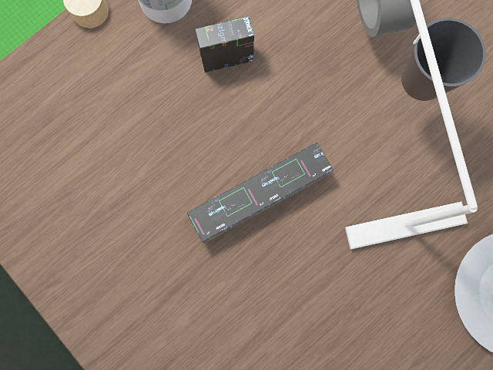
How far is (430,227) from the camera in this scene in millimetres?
724

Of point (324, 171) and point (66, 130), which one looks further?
point (66, 130)

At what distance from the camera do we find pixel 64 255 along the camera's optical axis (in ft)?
2.40

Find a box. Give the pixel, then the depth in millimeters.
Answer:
[259, 193], 702 millimeters

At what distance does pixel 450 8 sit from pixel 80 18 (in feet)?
1.72

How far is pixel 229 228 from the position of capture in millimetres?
712

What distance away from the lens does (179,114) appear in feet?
2.49

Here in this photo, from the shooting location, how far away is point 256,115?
760 mm

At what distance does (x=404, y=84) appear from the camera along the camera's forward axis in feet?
2.10

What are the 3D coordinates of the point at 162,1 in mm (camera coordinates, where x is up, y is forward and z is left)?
(241, 717, 111)

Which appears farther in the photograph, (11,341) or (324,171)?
(11,341)

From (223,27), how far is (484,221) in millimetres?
433

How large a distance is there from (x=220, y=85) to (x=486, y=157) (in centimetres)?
38.1

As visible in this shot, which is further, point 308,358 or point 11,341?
point 11,341

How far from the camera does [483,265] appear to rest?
72.1 centimetres

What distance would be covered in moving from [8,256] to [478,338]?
62.7 cm

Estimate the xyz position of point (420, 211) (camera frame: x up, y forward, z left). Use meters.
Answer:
(-0.036, 0.728, -0.232)

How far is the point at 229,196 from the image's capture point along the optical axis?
0.70 meters
